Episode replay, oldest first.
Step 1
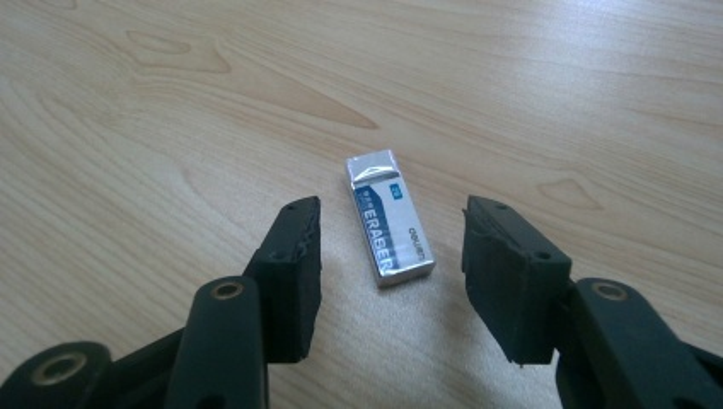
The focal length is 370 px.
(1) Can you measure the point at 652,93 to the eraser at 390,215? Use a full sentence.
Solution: The point at 652,93 and the eraser at 390,215 sit about 12.6 centimeters from each other.
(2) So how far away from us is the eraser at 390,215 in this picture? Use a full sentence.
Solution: The camera sees the eraser at 390,215 at a depth of 11.7 centimeters.
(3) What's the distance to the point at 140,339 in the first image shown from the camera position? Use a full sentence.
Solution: The point at 140,339 in the first image shown is at a depth of 11.2 centimeters.
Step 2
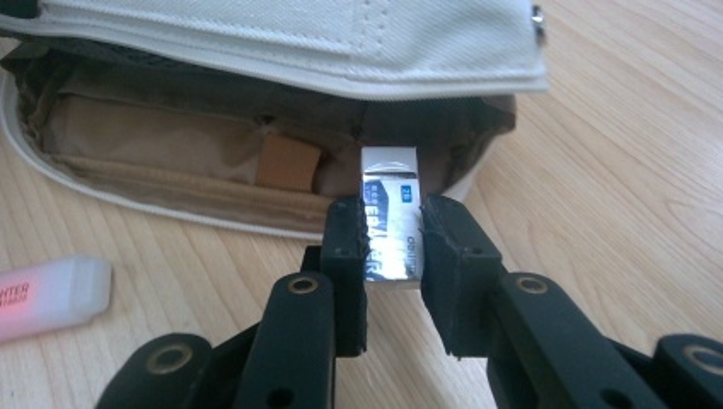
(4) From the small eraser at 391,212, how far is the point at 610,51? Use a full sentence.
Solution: The real-world distance between the small eraser at 391,212 and the point at 610,51 is approximately 17.3 centimeters.
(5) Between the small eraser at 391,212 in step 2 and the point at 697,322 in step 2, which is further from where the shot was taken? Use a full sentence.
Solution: Ranking the point at 697,322 in step 2 and the small eraser at 391,212 in step 2 by depth, the farther comes out as the point at 697,322 in step 2.
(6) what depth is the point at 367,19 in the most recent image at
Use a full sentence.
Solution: The point at 367,19 in the most recent image appears at a camera distance of 8.3 centimeters.
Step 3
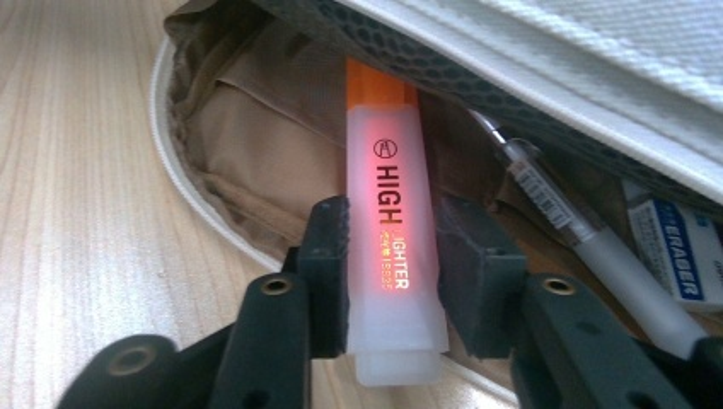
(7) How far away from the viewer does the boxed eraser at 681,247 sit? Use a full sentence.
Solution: The boxed eraser at 681,247 has a depth from the camera of 10.6 centimeters.
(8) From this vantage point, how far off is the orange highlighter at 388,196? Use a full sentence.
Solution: The distance from the camera to the orange highlighter at 388,196 is 9.2 centimeters.
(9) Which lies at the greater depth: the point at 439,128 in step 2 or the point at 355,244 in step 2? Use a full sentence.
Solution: Between the point at 439,128 in step 2 and the point at 355,244 in step 2, the greater distance from the camera belongs to the point at 439,128 in step 2.
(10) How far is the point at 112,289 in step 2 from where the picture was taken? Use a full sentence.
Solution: The range from the camera to the point at 112,289 in step 2 is 14.3 centimeters.
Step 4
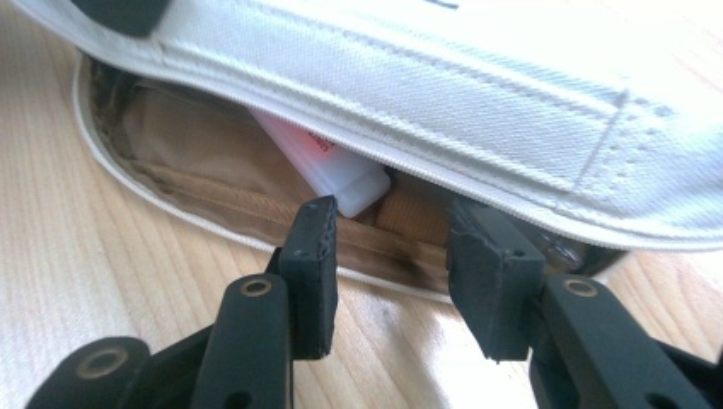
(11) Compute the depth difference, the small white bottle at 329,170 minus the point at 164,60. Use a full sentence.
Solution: With the point at 164,60 set to zero depth, the small white bottle at 329,170 sits at 2.8 centimeters.
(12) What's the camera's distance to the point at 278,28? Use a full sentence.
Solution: The depth of the point at 278,28 is 9.3 centimeters.
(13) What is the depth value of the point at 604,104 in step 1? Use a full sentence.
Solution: Relative to the camera, the point at 604,104 in step 1 sits at a depth of 14.9 centimeters.
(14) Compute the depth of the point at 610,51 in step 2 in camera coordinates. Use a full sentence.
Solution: The z-distance from the camera to the point at 610,51 in step 2 is 18.7 centimeters.
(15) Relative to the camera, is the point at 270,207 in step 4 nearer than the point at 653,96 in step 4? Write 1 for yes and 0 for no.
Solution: 0
